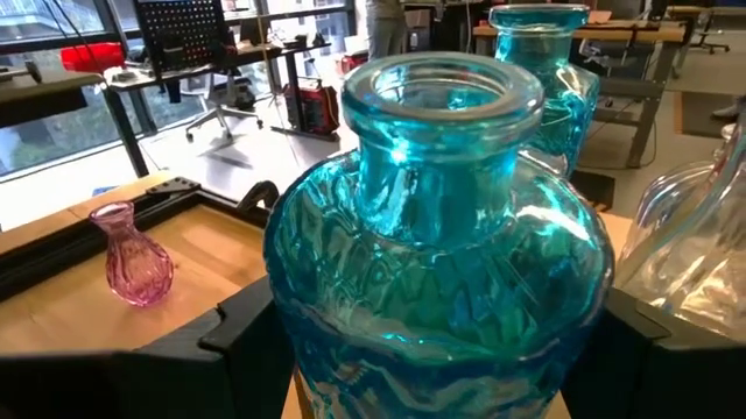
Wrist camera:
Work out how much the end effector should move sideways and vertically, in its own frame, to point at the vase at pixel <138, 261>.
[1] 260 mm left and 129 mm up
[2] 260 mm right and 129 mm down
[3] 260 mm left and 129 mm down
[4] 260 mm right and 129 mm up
3
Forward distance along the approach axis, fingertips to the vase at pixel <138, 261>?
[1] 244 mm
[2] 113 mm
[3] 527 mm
1
